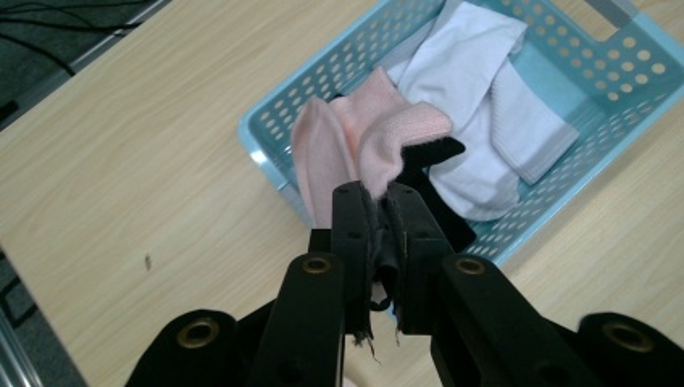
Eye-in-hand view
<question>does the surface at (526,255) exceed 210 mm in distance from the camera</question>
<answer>Yes</answer>
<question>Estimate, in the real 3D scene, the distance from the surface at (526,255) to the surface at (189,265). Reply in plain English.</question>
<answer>The segment joining the surface at (526,255) and the surface at (189,265) has a length of 323 mm.</answer>
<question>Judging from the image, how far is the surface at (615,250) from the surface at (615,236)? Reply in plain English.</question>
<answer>Straight-line distance, the surface at (615,250) to the surface at (615,236): 13 mm.</answer>
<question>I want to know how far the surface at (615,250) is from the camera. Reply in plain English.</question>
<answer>The distance between the camera and the surface at (615,250) comes out to 323 mm.</answer>
